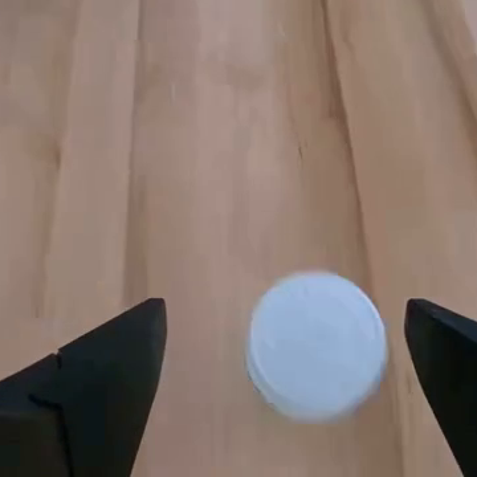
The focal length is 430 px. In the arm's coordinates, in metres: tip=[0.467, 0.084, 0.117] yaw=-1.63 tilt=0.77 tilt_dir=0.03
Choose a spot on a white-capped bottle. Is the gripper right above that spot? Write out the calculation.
White-capped bottle: at (316, 346)
Going straight down, the gripper lands at: (289, 336)
Error right in the image ~ 0.008 m
Error up in the image ~ -0.004 m
Image right, in the arm's axes = (cos(yaw), sin(yaw)) = (cos(-1.63), sin(-1.63)) = (-0.059, -0.998)
Image up, in the arm's axes = (-sin(yaw), cos(yaw)) = (0.998, -0.059)
Move = error right * image right + error up * image up = 0.008 * (-0.059, -0.998) + (-0.004) * (0.998, -0.059) = (-0.004, -0.008) m
Target = tip + move = (0.467, 0.084) + (-0.004, -0.008) = (0.463, 0.076) m
Length of the move = sqrt((-0.004)**2 + (-0.008)**2) = 0.009 m
Lined up (within 0.02 m)? 0.009 < 0.02, so yes
